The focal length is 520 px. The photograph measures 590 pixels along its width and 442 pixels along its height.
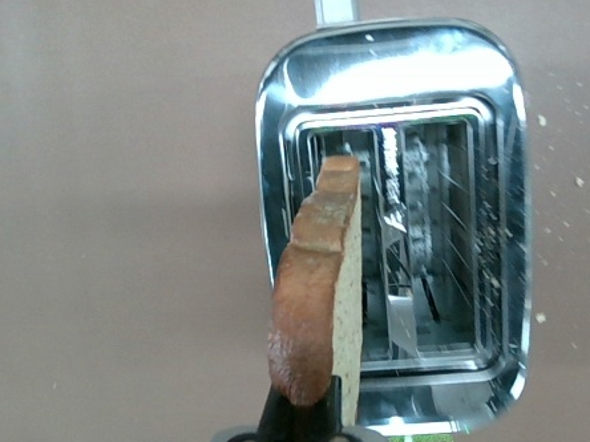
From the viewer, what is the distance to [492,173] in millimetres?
277

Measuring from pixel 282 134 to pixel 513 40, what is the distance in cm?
26.4

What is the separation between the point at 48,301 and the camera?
0.532 meters

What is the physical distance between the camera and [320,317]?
0.474 ft

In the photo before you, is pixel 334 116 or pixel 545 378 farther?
pixel 545 378

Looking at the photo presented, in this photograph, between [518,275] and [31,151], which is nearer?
[518,275]

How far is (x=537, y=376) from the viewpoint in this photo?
1.591 feet

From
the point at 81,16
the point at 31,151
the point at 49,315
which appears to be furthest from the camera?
the point at 49,315

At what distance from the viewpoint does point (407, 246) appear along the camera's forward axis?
29.7cm

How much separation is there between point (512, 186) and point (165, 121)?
32.0 cm

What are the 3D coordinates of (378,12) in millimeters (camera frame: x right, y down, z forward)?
(72, -180, 435)

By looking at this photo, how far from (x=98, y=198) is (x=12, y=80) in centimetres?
13.1

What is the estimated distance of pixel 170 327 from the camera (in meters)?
0.522

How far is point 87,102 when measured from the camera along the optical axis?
484mm

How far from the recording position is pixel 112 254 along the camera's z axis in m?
0.513

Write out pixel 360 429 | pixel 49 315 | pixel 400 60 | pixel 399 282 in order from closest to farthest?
pixel 360 429
pixel 400 60
pixel 399 282
pixel 49 315

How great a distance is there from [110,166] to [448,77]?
34.1 centimetres

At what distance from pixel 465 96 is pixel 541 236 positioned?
0.808 feet

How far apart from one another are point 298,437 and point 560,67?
41.1 centimetres

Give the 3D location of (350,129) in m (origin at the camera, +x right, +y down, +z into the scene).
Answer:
(0.031, -0.050, 0.281)

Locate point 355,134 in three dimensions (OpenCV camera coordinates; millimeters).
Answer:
(34, -48, 284)

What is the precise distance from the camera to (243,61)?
0.458m

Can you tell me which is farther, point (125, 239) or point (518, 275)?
point (125, 239)
